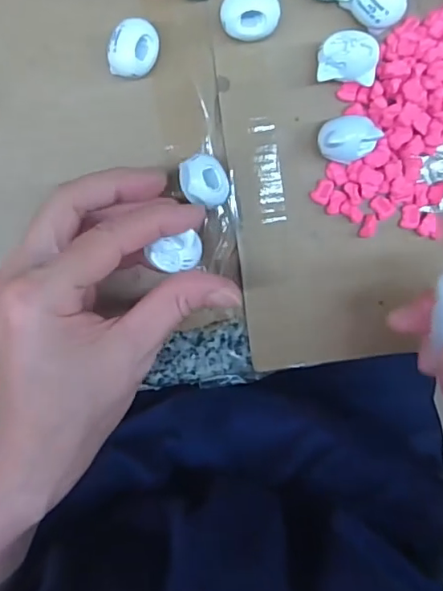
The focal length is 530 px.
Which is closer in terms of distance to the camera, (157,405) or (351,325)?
(351,325)

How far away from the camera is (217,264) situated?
0.27 m

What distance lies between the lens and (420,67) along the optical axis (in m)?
0.24

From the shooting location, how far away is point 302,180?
257 mm

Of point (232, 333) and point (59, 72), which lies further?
point (232, 333)

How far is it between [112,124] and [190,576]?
0.21 metres

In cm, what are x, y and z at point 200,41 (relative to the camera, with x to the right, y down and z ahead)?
(-1.0, -12.2, 24.4)

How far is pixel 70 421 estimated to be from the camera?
0.20m

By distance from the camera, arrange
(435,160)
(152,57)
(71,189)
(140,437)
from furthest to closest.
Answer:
(140,437)
(435,160)
(152,57)
(71,189)

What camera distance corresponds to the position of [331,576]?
265mm

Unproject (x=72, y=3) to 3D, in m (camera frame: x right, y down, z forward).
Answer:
(-0.072, -0.140, 0.239)

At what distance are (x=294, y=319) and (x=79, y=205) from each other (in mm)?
122

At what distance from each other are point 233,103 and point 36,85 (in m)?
0.10

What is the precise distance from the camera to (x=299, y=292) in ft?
0.89

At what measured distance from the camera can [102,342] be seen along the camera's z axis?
0.20 metres

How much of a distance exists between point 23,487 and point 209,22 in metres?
0.22

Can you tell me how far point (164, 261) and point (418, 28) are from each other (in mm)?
161

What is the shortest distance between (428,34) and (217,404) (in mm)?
276

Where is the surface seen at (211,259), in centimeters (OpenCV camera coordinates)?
(-0.6, -1.9, 26.5)

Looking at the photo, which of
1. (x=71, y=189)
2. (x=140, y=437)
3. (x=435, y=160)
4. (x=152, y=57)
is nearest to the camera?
(x=71, y=189)

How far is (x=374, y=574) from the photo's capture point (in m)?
0.28

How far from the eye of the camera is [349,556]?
0.29 meters

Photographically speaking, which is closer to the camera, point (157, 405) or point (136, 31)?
point (136, 31)
